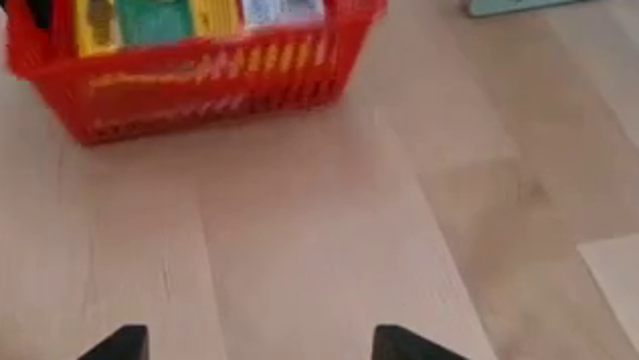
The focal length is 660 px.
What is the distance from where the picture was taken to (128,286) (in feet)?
0.812

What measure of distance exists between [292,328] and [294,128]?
0.102 m

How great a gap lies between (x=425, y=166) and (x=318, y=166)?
46 mm

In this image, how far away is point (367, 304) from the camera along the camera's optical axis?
0.250 metres

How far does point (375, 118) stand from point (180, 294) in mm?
124

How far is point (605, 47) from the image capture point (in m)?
0.349

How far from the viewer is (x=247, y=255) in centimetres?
26.0

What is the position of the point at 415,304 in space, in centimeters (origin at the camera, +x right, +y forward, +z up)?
(3.5, 25.1, -4.7)

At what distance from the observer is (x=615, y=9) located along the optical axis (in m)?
0.369

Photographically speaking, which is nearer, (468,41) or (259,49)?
(259,49)

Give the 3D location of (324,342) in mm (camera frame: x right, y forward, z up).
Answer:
(1, 238, -59)

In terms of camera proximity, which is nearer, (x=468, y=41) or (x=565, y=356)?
(x=565, y=356)

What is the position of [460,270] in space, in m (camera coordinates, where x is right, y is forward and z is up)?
(0.052, 0.262, -0.035)

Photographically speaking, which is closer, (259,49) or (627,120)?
(259,49)

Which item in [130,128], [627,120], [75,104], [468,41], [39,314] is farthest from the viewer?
[468,41]

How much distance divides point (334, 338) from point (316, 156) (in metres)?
0.088

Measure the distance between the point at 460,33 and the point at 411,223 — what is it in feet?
0.405

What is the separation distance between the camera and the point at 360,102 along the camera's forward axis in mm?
319

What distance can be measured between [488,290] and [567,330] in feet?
0.097

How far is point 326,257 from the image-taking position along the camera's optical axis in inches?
10.32

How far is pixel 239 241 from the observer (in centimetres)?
26.5

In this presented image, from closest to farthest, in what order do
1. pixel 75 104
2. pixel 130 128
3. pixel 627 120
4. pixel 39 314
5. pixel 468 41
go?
pixel 39 314 → pixel 75 104 → pixel 130 128 → pixel 627 120 → pixel 468 41

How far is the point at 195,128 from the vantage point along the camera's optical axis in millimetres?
303
